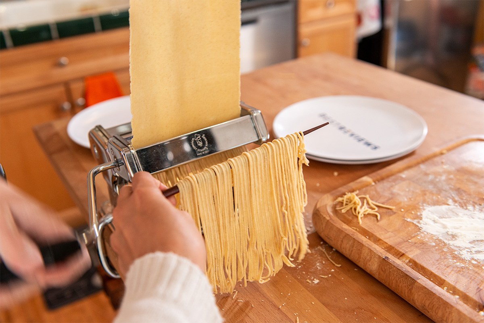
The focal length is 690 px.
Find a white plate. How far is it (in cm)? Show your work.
Pixel: (353, 128)
Edges: (274, 121), (426, 133)
Apparent span = √((426 − 274)² + (133 − 121)²) = 152 px
Actual span ≈ 27.7 cm
Depth = focal length × actual span / apparent span = 690 × 27.7 / 152 = 125.7 cm
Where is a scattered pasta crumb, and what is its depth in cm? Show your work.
Pixel: (360, 205)
Edges: (336, 200), (394, 208)
Apparent span = √((394 − 336)² + (208 − 200)²) = 59 px
Actual span ≈ 8.6 cm
Depth = focal length × actual span / apparent span = 690 × 8.6 / 59 = 100.6 cm
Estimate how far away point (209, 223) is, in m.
0.889
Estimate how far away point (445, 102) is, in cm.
135.5
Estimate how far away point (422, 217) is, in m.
0.978
